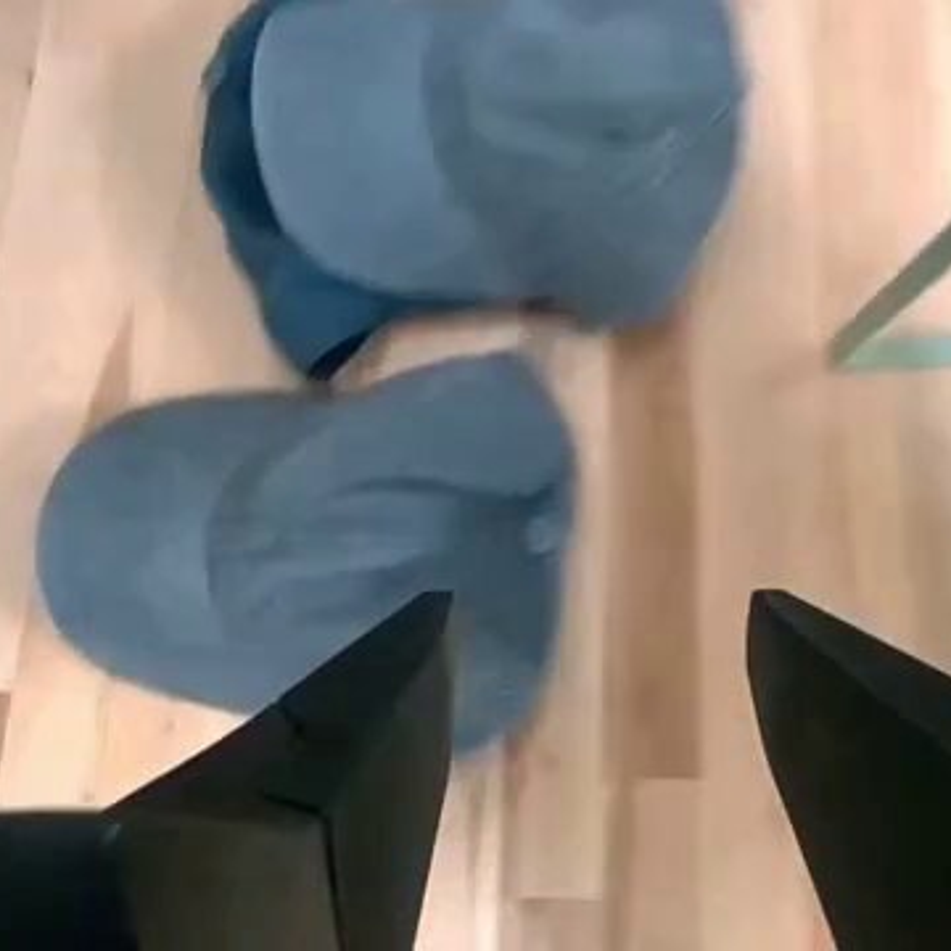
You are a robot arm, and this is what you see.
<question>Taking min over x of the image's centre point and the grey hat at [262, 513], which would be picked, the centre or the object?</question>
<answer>The object</answer>
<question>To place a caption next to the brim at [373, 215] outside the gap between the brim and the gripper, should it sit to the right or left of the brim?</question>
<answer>Left</answer>
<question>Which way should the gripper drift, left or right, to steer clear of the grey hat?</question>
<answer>Right</answer>
